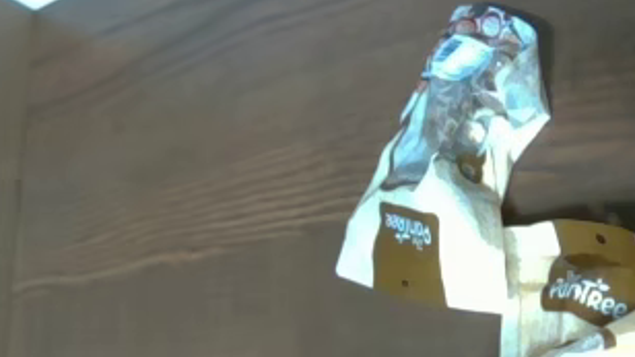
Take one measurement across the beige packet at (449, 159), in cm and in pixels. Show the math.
Actual size ≈ 22.4 cm
Edge pixels: (417, 298), (485, 4)
Size in pixels = √((485 - 417)² + (298 - 4)²) = 302 px
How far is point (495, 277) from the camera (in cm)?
42.6
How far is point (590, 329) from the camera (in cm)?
38.5
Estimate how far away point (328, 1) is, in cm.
59.3
